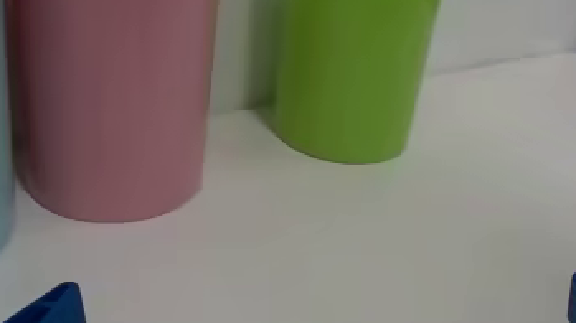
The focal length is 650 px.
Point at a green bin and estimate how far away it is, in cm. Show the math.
Location: (360, 17)
Endpoints: (284, 25), (426, 51)
Apparent span = sqrt((426 - 284)^2 + (51 - 25)^2) = 144 px
Actual span ≈ 14.2 cm
Distance from the camera = focal length * actual span / apparent span = 650 * 14.2 / 144 = 64.1 cm
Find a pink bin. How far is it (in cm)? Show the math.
Location: (113, 38)
Endpoints: (14, 57), (210, 68)
Apparent span = sqrt((210 - 14)^2 + (68 - 57)^2) = 196 px
Actual span ≈ 14.3 cm
Distance from the camera = focal length * actual span / apparent span = 650 * 14.3 / 196 = 47.4 cm
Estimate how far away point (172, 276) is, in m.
0.473
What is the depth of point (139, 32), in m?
0.451
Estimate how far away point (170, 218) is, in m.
0.534
